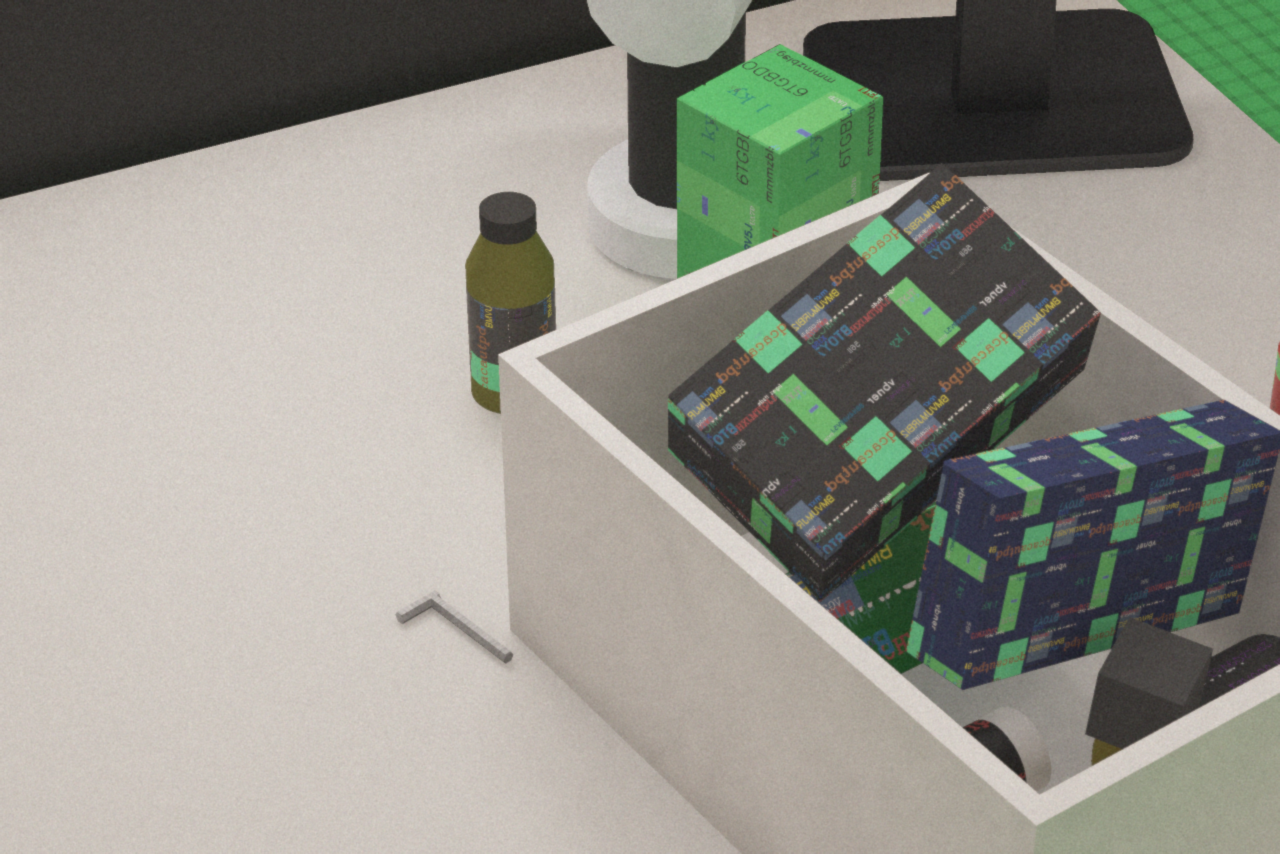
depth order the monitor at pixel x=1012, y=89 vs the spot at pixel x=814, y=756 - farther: monitor at pixel x=1012, y=89
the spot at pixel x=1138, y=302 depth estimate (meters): 1.86
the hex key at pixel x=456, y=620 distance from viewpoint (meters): 1.65
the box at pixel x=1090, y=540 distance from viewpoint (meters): 1.43
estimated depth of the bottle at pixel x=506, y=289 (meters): 1.73
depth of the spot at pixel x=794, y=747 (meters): 1.44
